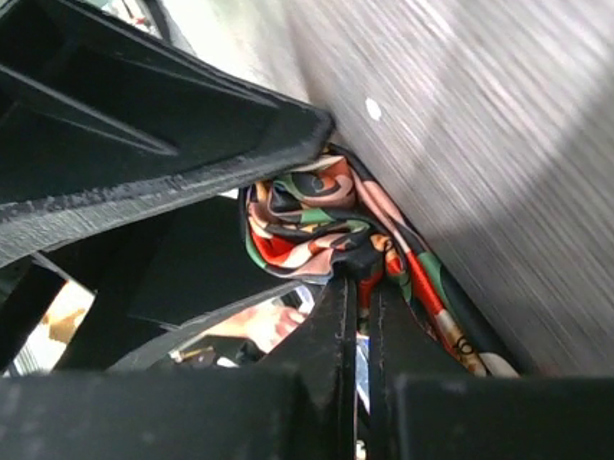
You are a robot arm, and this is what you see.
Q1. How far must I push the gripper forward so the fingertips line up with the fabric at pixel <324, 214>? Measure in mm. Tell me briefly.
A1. To be level with the fabric at pixel <324, 214>, the gripper must still advance 9 millimeters.

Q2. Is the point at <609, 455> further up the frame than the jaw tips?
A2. No.

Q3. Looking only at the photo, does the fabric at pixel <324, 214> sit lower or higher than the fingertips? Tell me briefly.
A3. In the photo, the fabric at pixel <324, 214> appears higher than the fingertips.

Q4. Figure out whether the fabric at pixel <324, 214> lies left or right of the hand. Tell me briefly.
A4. The fabric at pixel <324, 214> lies to the gripper's left.

